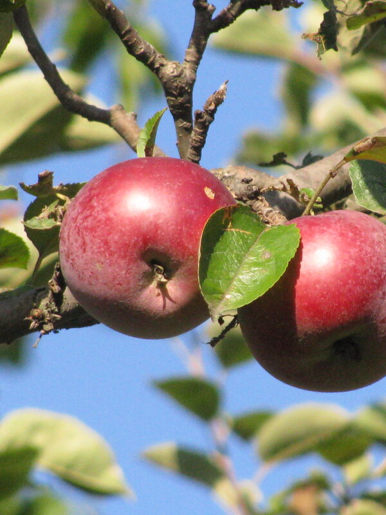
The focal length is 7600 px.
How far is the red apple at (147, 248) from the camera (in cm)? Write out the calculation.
Opposite edges: (147, 157), (148, 339)
Real size ≈ 6.7 cm
Apparent size = √((148 - 147)² + (339 - 157)²) = 182 px
Distance from the camera = focal length · real size / apparent size = 7600 · 6.7 / 182 = 279.8 cm
